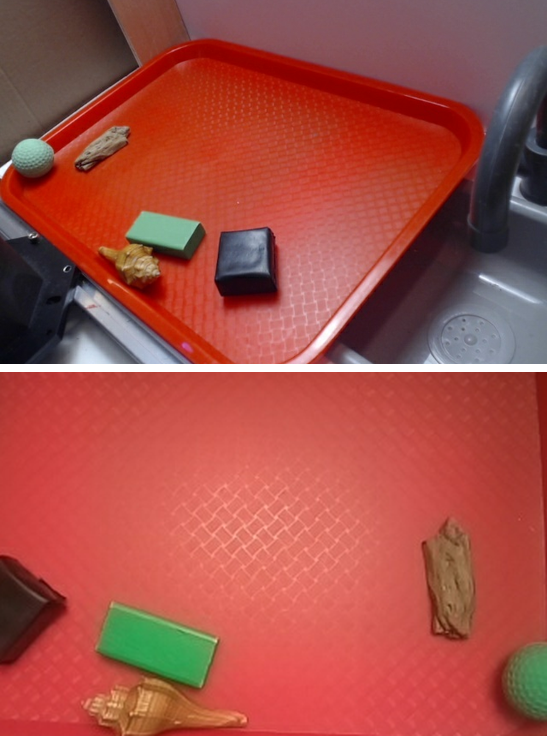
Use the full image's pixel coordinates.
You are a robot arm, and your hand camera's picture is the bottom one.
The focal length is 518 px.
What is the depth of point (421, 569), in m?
0.298
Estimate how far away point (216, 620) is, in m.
0.293
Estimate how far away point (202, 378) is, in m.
0.306
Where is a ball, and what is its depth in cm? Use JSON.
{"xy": [544, 680], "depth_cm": 26.4}
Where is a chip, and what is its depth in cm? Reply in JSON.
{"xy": [451, 580], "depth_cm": 29.2}
